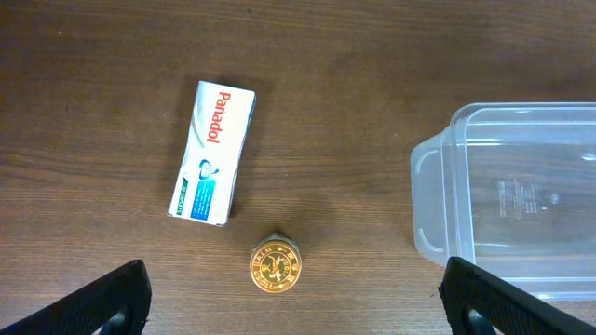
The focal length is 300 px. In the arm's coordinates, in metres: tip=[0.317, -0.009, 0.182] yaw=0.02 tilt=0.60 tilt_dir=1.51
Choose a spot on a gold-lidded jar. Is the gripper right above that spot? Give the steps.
Gold-lidded jar: at (276, 261)
Spot straight below the gripper: (286, 232)
Error right in the image: about -0.008 m
Error up in the image: about -0.018 m
Image right, in the arm's axes = (cos(yaw), sin(yaw)) = (cos(0.02), sin(0.02)) = (1.000, 0.020)
Image up, in the arm's axes = (-sin(yaw), cos(yaw)) = (-0.020, 1.000)
Move = error right * image right + error up * image up = -0.008 * (1.000, 0.020) + (-0.018) * (-0.020, 1.000) = (-0.008, -0.018) m
Target = tip + move = (0.317, -0.009) + (-0.008, -0.018) = (0.309, -0.027) m
Length of the move = sqrt((-0.008)^2 + (-0.018)^2) = 0.01970 m
Lined up (within 0.02 m)? 0.01970 < 0.02, so yes
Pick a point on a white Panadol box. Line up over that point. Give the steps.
White Panadol box: at (224, 102)
Spot straight below the gripper: (286, 232)
Error right in the image: about -0.057 m
Error up in the image: about 0.115 m
Image right, in the arm's axes = (cos(yaw), sin(yaw)) = (cos(0.02), sin(0.02)) = (1.000, 0.020)
Image up, in the arm's axes = (-sin(yaw), cos(yaw)) = (-0.020, 1.000)
Move = error right * image right + error up * image up = -0.057 * (1.000, 0.020) + 0.115 * (-0.020, 1.000) = (-0.059, 0.114) m
Target = tip + move = (0.317, -0.009) + (-0.059, 0.114) = (0.258, 0.105) m
Length of the move = sqrt((-0.059)^2 + 0.114^2) = 0.128 m
Lined up to begin with (within 0.02 m)? 0.128 >= 0.02, so no
